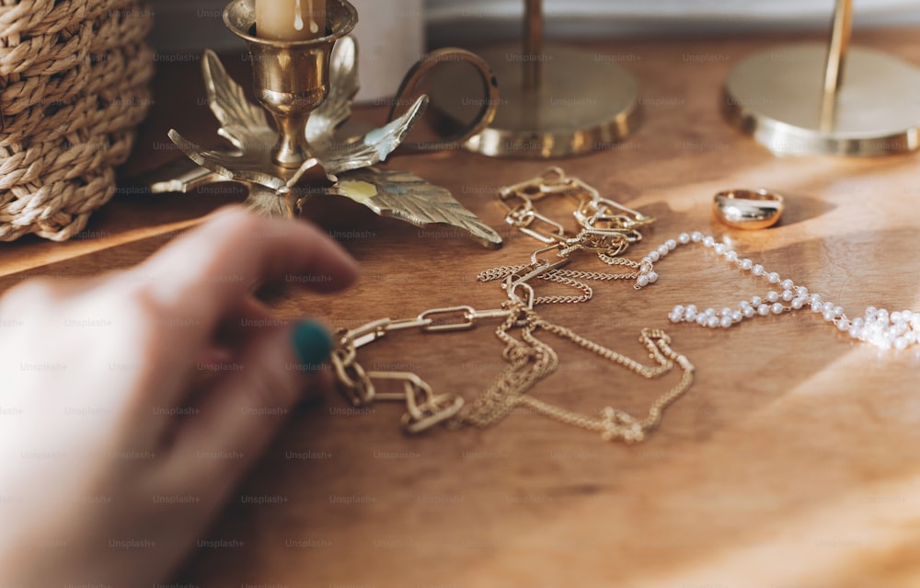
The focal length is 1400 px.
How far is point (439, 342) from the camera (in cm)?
40.4
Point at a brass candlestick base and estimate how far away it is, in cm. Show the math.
Location: (551, 107)
Edge pixels: (433, 107), (638, 101)
Apparent span = √((638 - 433)² + (107 - 101)²) = 205 px
Real span ≈ 7.4 cm
Distance = focal length · real span / apparent span = 1400 · 7.4 / 205 = 50.5 cm
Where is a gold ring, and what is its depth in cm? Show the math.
Location: (748, 208)
Edge pixels: (712, 207), (783, 208)
Apparent span = √((783 - 712)² + (208 - 207)²) = 71 px
Real span ≈ 2.3 cm
Distance = focal length · real span / apparent span = 1400 · 2.3 / 71 = 45.4 cm
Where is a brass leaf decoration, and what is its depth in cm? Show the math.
Location: (411, 201)
Edge pixels: (339, 175), (500, 237)
Apparent span = √((500 - 339)² + (237 - 175)²) = 173 px
Real span ≈ 5.3 cm
Distance = focal length · real span / apparent span = 1400 · 5.3 / 173 = 42.9 cm
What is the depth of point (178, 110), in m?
0.51
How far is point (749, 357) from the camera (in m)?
0.40
